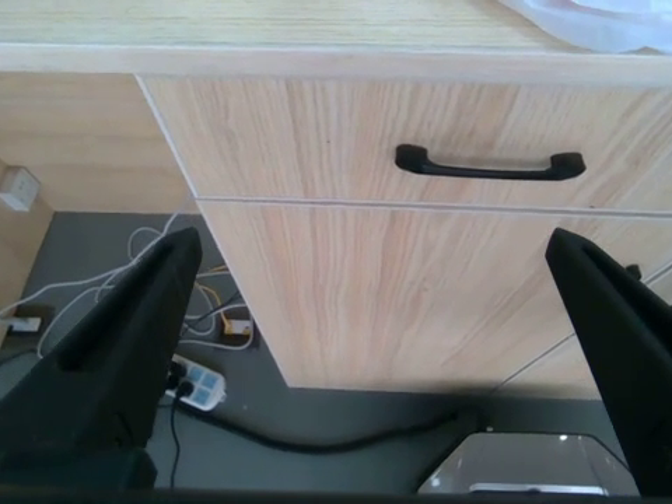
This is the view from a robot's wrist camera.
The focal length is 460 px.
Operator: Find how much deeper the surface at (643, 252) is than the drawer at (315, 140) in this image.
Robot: 11.3 centimetres.
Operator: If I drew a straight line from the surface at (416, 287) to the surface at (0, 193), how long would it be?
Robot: 98.1 centimetres.
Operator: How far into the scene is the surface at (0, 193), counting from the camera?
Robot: 101.8 centimetres.
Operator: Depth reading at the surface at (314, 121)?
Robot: 28.2 centimetres.
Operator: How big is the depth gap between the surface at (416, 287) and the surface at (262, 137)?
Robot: 20.2 centimetres.
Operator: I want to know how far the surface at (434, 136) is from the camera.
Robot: 29.3 centimetres.
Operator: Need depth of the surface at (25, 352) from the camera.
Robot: 103.1 centimetres.
